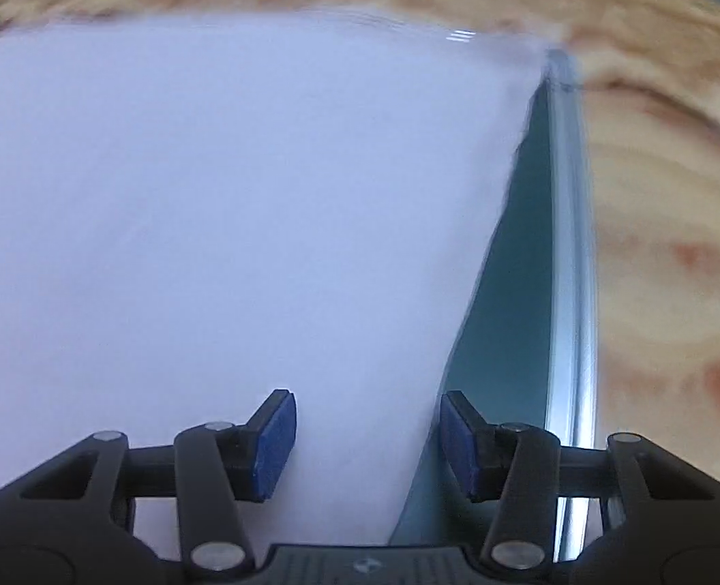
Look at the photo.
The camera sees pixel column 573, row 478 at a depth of 0.084 metres.
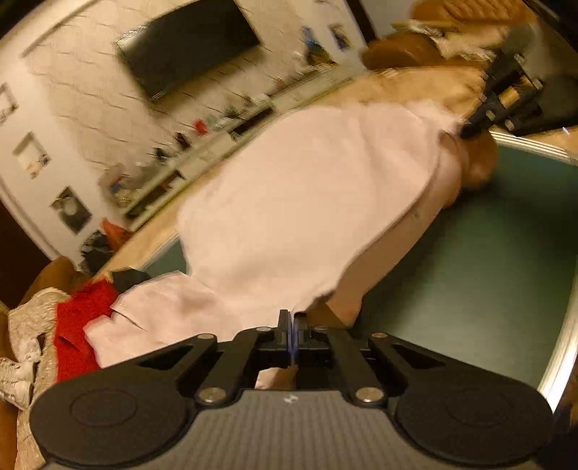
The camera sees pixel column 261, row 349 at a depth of 0.092 metres.
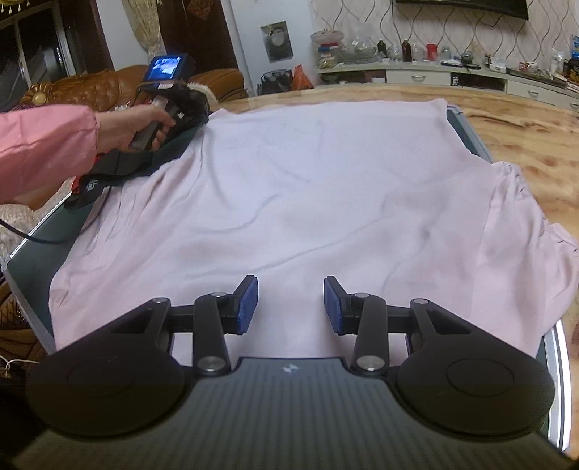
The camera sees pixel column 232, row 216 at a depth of 0.278 metres.
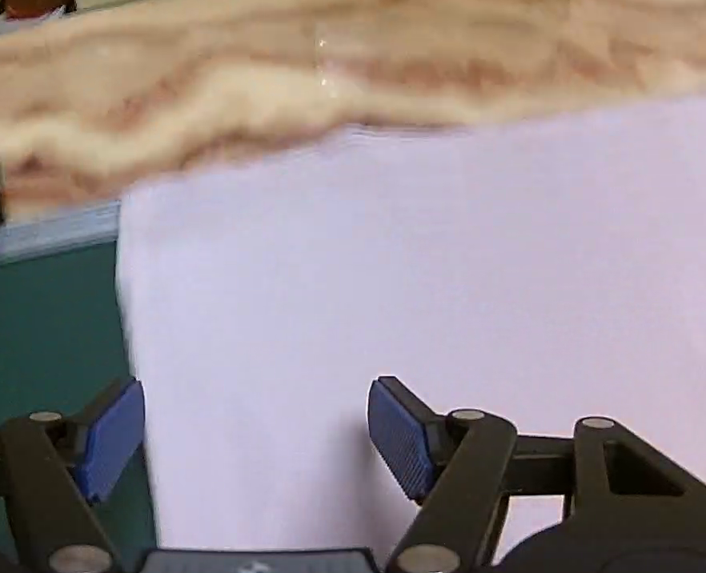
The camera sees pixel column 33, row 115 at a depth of 0.311 metres.
